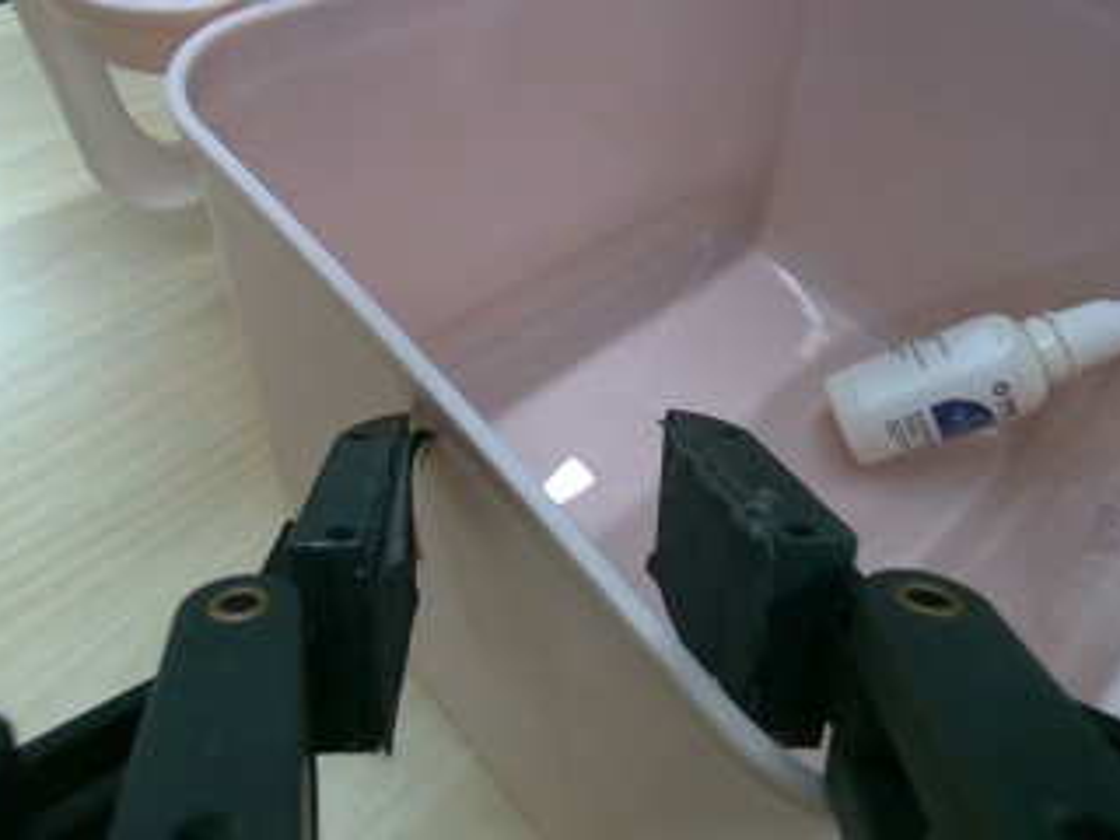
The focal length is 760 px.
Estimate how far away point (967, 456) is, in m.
0.248
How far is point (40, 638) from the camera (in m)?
0.192
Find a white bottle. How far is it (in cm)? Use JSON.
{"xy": [960, 379], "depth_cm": 21.6}
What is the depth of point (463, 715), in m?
0.176
